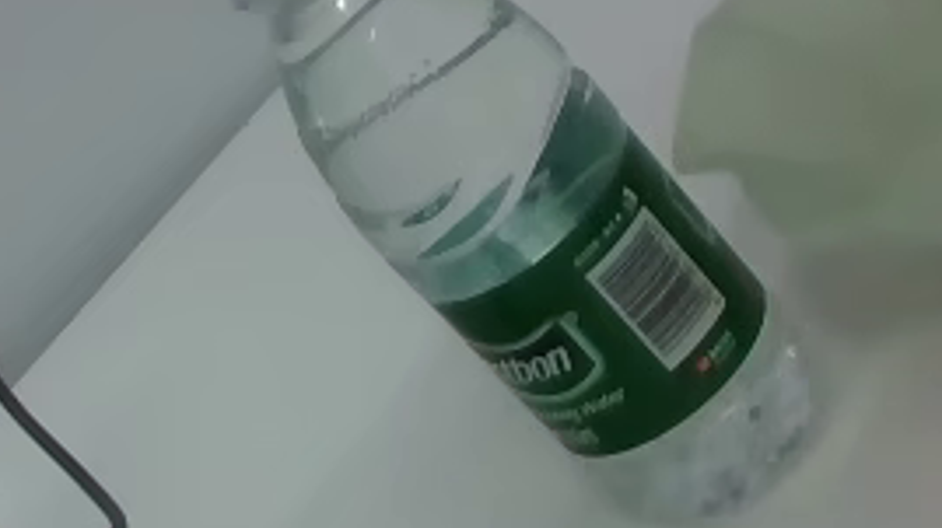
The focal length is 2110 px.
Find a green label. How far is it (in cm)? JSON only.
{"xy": [625, 330], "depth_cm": 45.5}
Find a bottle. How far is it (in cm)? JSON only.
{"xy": [453, 131], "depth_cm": 44.0}
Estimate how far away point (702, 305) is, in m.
0.460
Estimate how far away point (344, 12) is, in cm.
43.7
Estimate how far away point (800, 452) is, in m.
0.477
